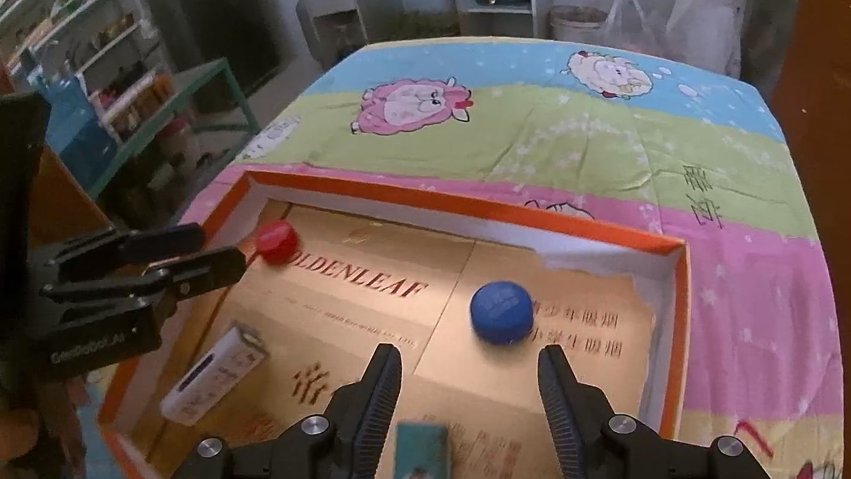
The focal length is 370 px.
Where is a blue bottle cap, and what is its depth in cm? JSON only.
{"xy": [501, 308], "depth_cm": 16.7}
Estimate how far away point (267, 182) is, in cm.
24.4
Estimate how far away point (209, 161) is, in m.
1.352
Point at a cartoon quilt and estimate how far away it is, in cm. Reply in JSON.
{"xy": [634, 140], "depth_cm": 25.7}
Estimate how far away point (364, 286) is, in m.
0.201
